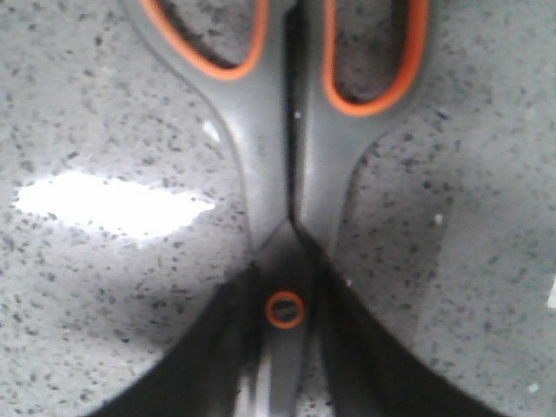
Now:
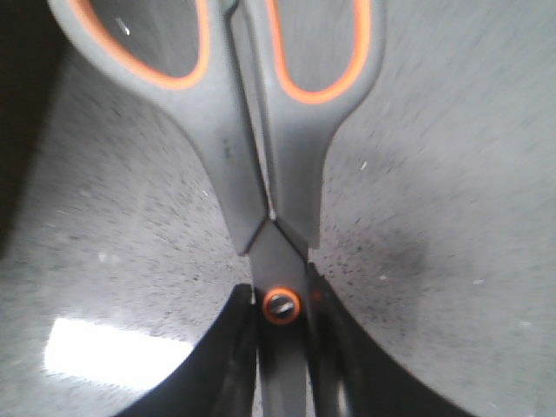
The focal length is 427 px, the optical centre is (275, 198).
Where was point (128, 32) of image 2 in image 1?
out of view
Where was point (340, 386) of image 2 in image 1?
on the gripper
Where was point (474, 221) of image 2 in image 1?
out of view
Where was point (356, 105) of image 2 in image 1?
moved
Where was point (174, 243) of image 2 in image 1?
[26, 316]
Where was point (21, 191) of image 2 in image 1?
out of view
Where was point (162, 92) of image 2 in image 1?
moved
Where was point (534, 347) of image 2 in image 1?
out of view
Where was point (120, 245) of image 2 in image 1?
out of view
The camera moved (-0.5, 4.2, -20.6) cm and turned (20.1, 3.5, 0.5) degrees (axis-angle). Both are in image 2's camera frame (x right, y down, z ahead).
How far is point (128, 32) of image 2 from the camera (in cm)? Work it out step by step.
Match in image 1: out of view, so can't triangulate
Depth by eye ≈ 32.5 cm
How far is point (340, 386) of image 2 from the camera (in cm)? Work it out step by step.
Match in image 1: it moves with the camera, so can't triangulate
Depth by eye ≈ 7.1 cm
